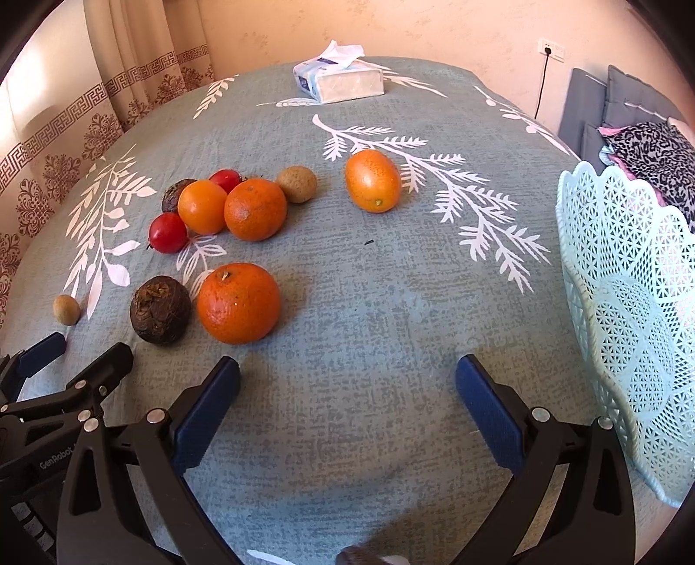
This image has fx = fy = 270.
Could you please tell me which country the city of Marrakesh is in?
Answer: Marrakesh is in Morocco.
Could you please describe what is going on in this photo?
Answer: Several fruits and some round brown items are spread over a cloth-covered table, along with a pack of tissues and an openwork plastic basket. Black gripper jaws with blue pads reach in from the bottom of the view. A patterned curtain hangs on the left, and cushions can be seen in the background on the right.
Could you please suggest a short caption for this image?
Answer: A robotic gripper poised over a table scattered with colorful fruit.
Compared with the tissue pack seen at (x=339, y=78), is the surface at (x=379, y=170) closer to the camera?
Answer: yes
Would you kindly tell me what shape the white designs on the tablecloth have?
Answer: They are shaped like leafy branches.
Which one is deeper in the image, the oval orange fruit seen at (x=372, y=181) or the surface at (x=363, y=113)?
Answer: surface at (x=363, y=113)
